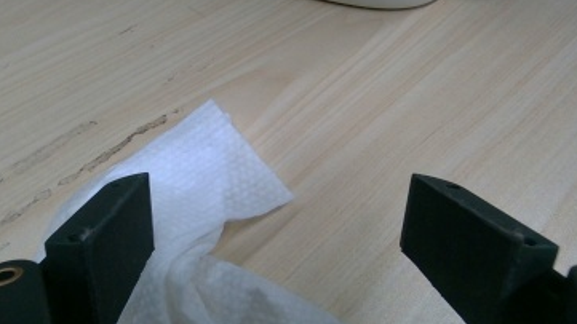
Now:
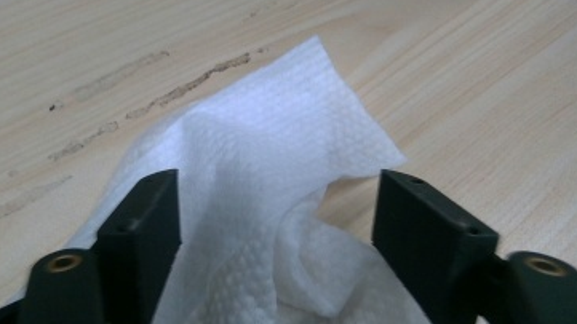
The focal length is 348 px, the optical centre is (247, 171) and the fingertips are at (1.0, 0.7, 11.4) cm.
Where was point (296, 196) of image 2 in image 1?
[185, 242]
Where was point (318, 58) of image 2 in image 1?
[216, 117]
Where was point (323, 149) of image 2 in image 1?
[221, 196]
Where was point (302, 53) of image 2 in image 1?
[201, 114]
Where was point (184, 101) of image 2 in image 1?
[109, 164]
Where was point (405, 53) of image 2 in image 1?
[300, 99]
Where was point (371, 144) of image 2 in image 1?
[263, 186]
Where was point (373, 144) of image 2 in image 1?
[265, 186]
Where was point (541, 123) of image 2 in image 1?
[414, 149]
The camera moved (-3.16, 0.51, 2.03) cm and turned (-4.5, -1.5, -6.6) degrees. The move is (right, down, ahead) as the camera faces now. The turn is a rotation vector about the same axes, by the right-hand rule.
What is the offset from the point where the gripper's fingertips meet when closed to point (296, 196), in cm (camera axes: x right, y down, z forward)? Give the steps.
In image 1: (185, 242)
Lens distortion: small
Corrected for the turn = (185, 242) rotated by (4.5, 1.5, 6.6) degrees = (189, 207)
Disparity in x = 189 - 296 = -107 px
Pixels from centre = 189 - 247 = -58 px
Depth = (focal length × move right - pixels from centre × move ahead) / disparity = (348 × (-3.16) - (-58) × 2.03) / (-107) = (-1099.68 - (-117.74)) / (-107) = -981.94 / (-107) = 9.2 cm
Right of the camera = (x - centre x) × depth / focal length = (296 - 247) × 9.2 / 348 = 1.3 cm
Down from the camera = (y - centre y) × depth / focal length = (196 - 171) × 9.2 / 348 = 0.7 cm
From the fingertips = (right, down, depth) - fingertips = (1.3, 0.7, 9.2) - (1.0, 0.7, 11.4) = (0.3, 0.0, -2.2) cm
Would closing now pinch that exact spot? yes
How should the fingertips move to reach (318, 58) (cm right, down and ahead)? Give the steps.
In image 1: (216, 117)
Lens distortion: small
Corrected for the turn = (216, 117) rotated by (4.5, 1.5, 6.6) degrees = (233, 86)
Disparity in x = 233 - 318 = -85 px
Pixels from centre = 233 - 247 = -14 px
Depth = (focal length × move right - pixels from centre × move ahead) / disparity = (348 × (-3.16) - (-14) × 2.03) / (-85) = (-1099.68 - (-28.42)) / (-85) = -1071.26 / (-85) = 12.6 cm
Right of the camera = (x - centre x) × depth / focal length = (318 - 247) × 12.6 / 348 = 2.6 cm
Down from the camera = (y - centre y) × depth / focal length = (58 - 171) × 12.6 / 348 = -4.1 cm
From the fingertips = (right, down, depth) - fingertips = (2.6, -4.1, 12.6) - (1.0, 0.7, 11.4) = (1.6, -4.8, 1.2) cm
Would closing now pinch that exact spot? no
